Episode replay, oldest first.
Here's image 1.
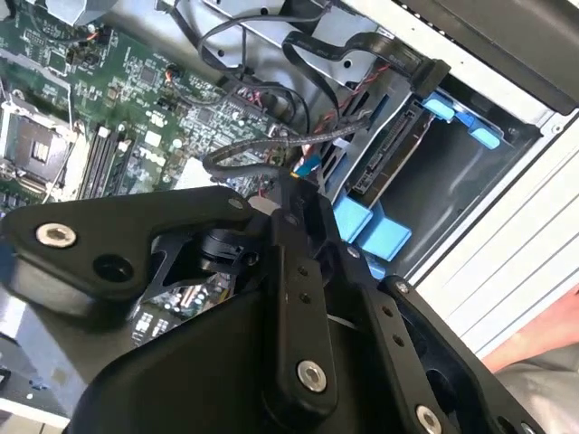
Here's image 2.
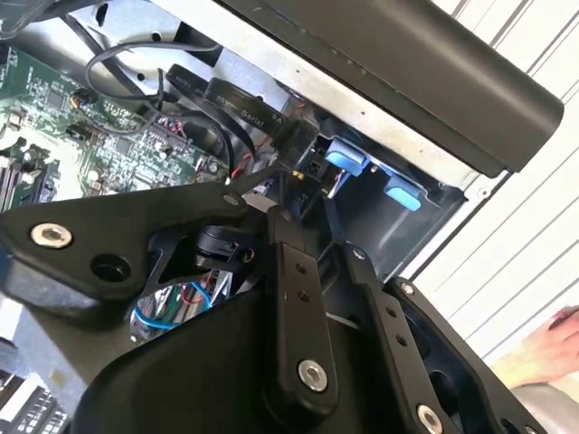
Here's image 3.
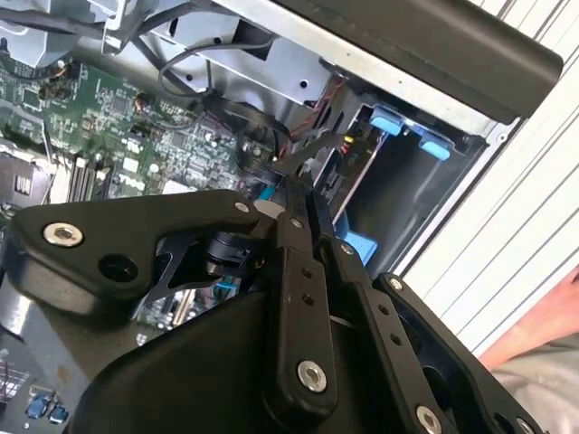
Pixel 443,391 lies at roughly 9.4 cm from the camera.
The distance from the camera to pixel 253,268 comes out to 11.3 cm.
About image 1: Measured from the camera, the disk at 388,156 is 20.7 cm away.
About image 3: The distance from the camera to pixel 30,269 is 6.3 cm.
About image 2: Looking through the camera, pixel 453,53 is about 12.5 cm away.
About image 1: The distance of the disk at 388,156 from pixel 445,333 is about 12.5 cm.
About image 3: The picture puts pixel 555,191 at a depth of 36.8 cm.
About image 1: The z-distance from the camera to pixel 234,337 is 7.5 cm.
